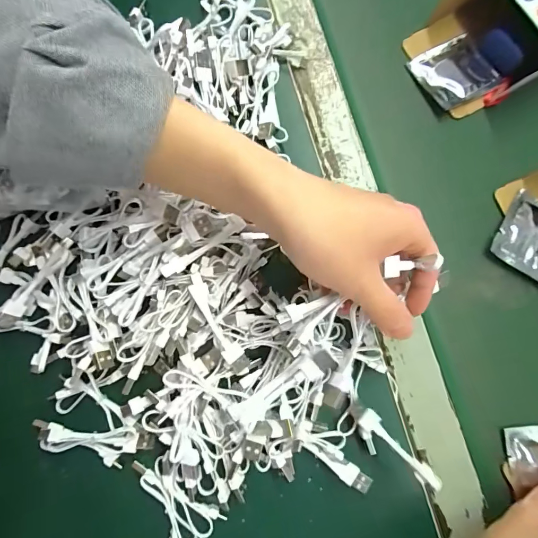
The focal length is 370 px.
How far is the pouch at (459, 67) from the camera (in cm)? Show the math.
Edge pixels: (426, 92), (481, 54)
True size ≈ 6.3 cm
Apparent size = √((481 - 426)² + (92 - 54)²) = 67 px
Distance from the camera = focal length × true size / apparent size = 370 × 6.3 / 67 = 34.8 cm
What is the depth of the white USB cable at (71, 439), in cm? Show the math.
Edge pixels: (38, 440), (137, 448)
True size ≈ 7.3 cm
Apparent size = √((137 - 38)² + (448 - 440)²) = 99 px
Distance from the camera = focal length × true size / apparent size = 370 × 7.3 / 99 = 27.3 cm
